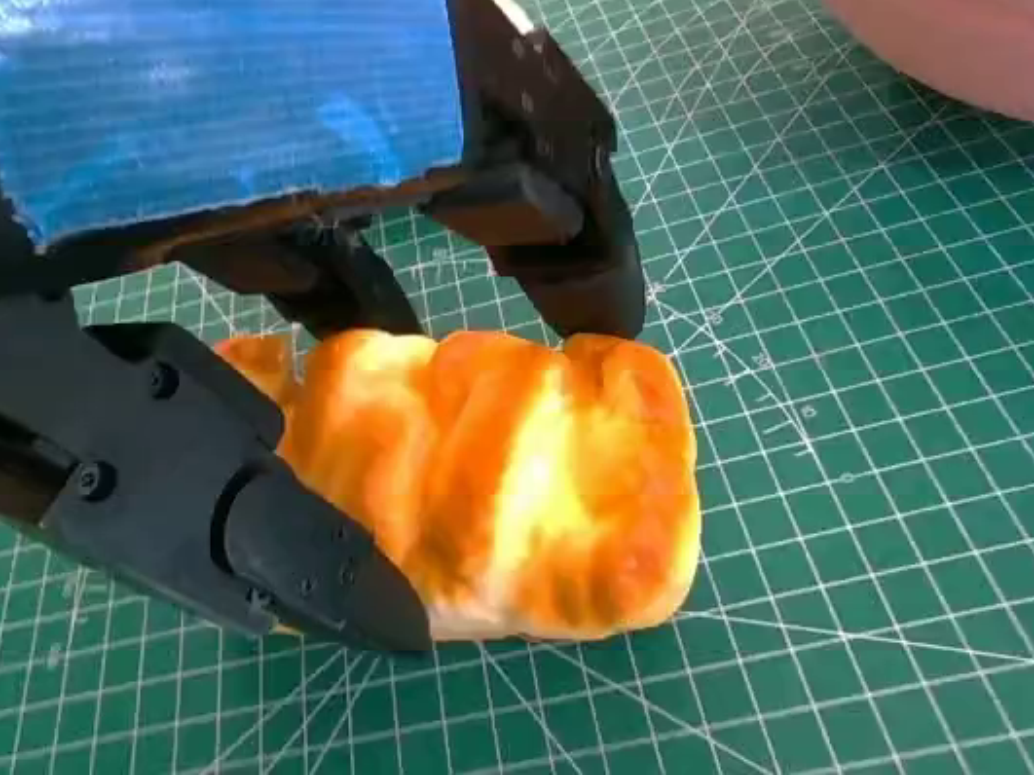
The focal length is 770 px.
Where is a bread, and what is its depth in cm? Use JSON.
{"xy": [518, 472], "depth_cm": 12.8}
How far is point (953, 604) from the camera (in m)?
0.14
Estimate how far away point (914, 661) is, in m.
0.14
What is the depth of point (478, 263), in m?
0.21
